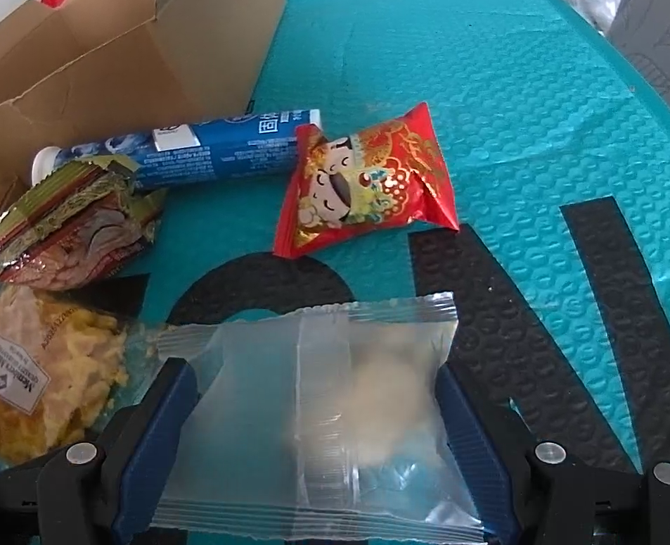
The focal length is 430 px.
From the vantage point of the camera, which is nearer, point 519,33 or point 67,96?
point 67,96

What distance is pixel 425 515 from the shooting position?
0.098 metres

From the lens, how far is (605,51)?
0.190 meters

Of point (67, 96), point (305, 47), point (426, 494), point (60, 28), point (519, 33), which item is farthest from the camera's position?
point (60, 28)

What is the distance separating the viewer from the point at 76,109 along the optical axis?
170 mm

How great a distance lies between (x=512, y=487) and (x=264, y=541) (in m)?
0.078

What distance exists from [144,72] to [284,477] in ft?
0.546

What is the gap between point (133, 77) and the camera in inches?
6.37

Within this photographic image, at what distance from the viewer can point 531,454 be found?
2.84 inches

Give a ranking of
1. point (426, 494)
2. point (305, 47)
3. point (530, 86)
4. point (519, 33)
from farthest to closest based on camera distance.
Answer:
point (305, 47) → point (519, 33) → point (530, 86) → point (426, 494)

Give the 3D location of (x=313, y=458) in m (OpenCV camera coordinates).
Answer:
(-0.005, 0.044, 0.096)

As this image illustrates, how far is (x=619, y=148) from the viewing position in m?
0.153

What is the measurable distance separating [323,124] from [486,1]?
170 millimetres

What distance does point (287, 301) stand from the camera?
156 mm

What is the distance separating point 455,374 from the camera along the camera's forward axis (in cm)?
10.2

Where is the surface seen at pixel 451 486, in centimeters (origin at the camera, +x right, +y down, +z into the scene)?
(3.0, 5.5, 9.9)

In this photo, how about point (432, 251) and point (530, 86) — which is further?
point (530, 86)

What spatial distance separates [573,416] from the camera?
107mm

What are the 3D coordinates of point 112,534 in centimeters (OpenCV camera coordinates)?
(-3.7, 4.5, 5.6)

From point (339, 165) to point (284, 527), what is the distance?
113 millimetres

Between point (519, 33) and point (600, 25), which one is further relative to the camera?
point (600, 25)

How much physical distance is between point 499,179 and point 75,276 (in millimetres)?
178

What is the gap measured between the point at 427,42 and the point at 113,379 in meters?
0.249
